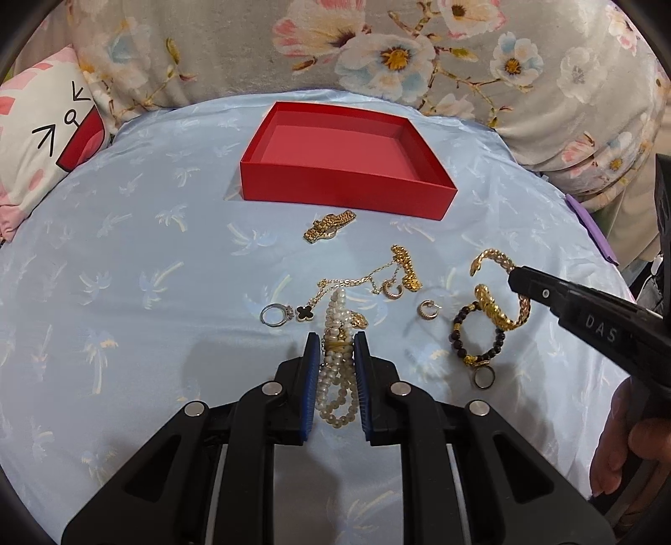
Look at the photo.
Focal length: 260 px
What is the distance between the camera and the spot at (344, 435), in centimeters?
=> The camera is 14.1 cm from the spot at (344, 435).
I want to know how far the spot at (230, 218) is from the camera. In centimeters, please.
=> Maybe 24.8 cm.
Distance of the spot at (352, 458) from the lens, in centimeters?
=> The depth is 13.1 cm.
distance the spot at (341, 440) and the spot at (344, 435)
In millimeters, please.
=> It's about 4 mm.
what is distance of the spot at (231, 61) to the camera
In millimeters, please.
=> About 373 mm.
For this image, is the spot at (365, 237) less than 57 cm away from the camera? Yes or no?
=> Yes.
